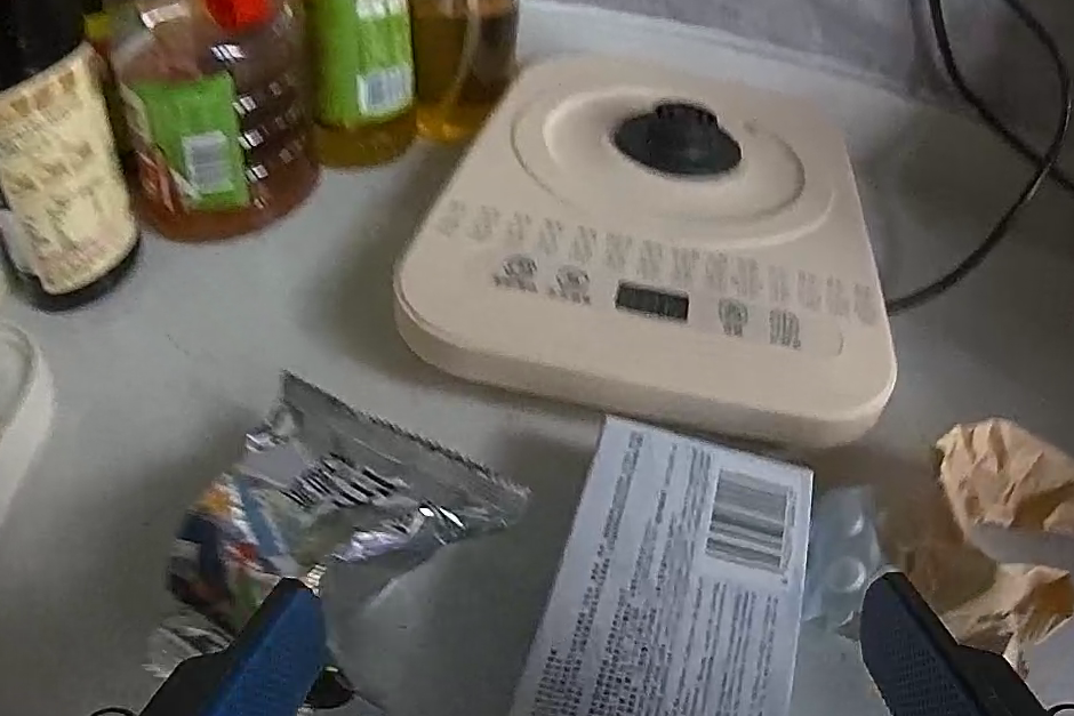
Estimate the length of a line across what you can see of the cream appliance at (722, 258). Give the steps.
True span ≈ 16.9 cm
Endpoints: (442, 194), (880, 294)
Span in the image = √((880 − 442)² + (294 − 194)²) = 449 px
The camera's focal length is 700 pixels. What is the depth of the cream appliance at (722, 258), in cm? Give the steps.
Depth = focal length × true span ÷ span in the image = 700 × 16.9 ÷ 449 = 26.3 cm
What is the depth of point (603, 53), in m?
0.353
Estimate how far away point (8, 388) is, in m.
0.186
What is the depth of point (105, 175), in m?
0.213
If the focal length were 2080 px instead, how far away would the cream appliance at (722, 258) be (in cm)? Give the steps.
Depth = focal length × true span ÷ span in the image = 2080 × 16.9 ÷ 449 = 78.3 cm
